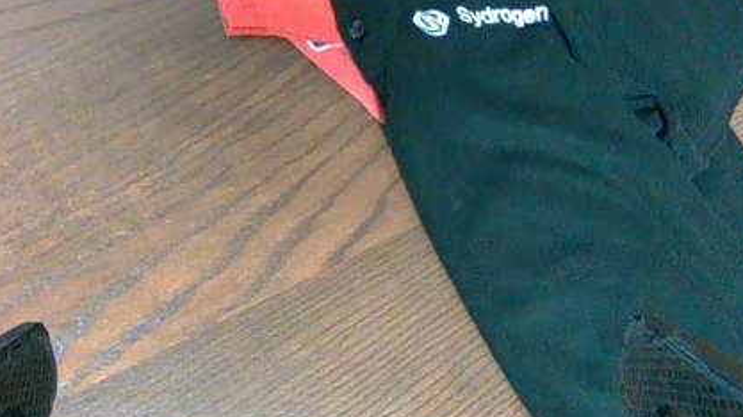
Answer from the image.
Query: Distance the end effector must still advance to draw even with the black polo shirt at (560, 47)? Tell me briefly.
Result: About 28.1 centimeters, forward only.
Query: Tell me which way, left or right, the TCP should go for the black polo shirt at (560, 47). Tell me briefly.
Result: For the black polo shirt at (560, 47), it's right.
